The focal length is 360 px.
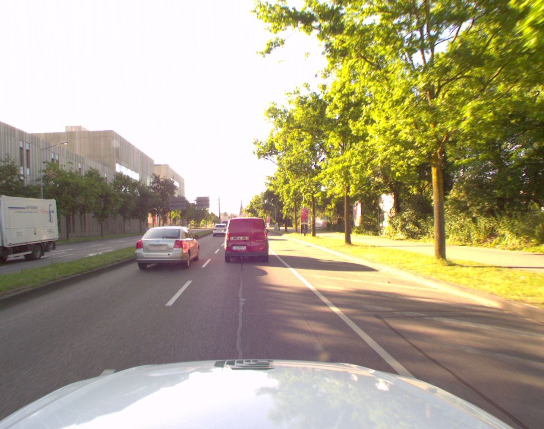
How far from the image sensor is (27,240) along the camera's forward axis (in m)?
15.3

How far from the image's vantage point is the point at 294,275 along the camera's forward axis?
10.5 metres

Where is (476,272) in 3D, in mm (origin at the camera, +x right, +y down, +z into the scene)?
(5214, 1496, 9884)

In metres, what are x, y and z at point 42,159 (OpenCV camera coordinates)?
(-31.11, -7.33, 46.14)

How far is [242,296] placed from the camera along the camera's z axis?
7.31m

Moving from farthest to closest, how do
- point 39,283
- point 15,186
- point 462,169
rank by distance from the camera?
point 15,186 → point 462,169 → point 39,283

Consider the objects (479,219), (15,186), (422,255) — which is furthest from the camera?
(15,186)

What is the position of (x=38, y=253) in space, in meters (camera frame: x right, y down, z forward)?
(-11.32, 1.85, 16.38)

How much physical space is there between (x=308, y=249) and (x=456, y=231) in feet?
25.2

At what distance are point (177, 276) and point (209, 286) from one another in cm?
224

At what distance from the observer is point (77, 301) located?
269 inches

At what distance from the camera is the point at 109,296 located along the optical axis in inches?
292

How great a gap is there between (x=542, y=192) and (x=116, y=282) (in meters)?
19.6

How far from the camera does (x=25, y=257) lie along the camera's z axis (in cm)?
1579

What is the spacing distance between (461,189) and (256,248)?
41.1ft

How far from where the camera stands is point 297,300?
7.12 meters

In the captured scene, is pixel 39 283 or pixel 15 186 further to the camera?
pixel 15 186

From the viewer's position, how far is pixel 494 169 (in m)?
19.8

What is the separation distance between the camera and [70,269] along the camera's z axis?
963cm

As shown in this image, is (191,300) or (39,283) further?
(39,283)

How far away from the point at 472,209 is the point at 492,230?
155 centimetres

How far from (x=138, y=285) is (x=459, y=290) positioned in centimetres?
735
